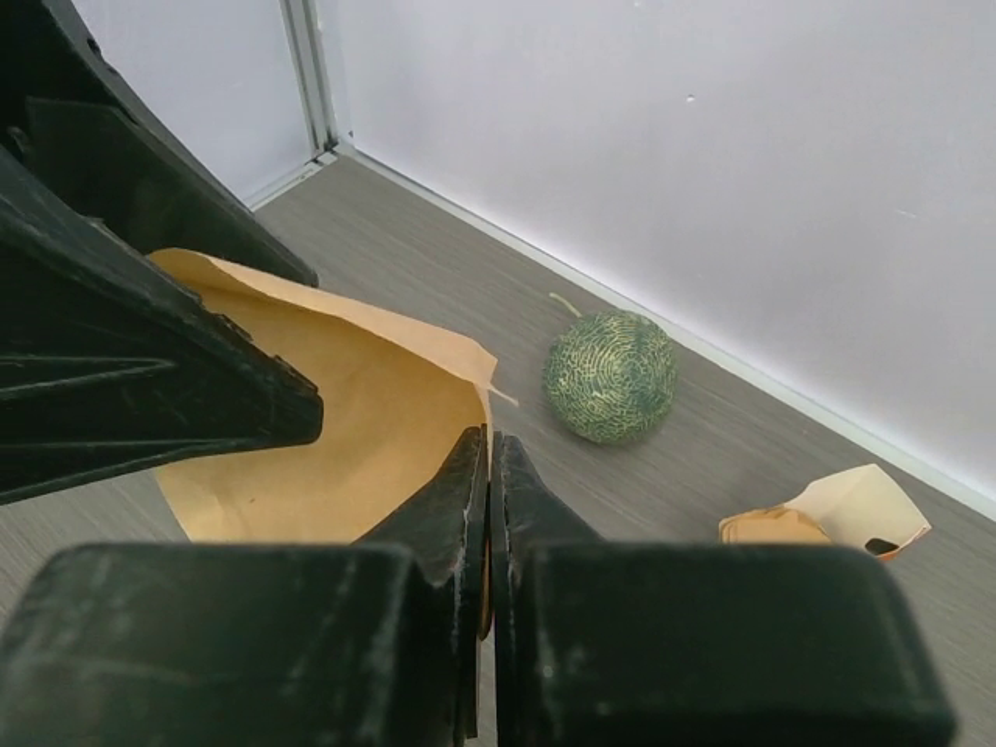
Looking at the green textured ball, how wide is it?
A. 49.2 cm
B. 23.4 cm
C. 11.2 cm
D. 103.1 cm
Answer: C
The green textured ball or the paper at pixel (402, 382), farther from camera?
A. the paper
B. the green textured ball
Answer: B
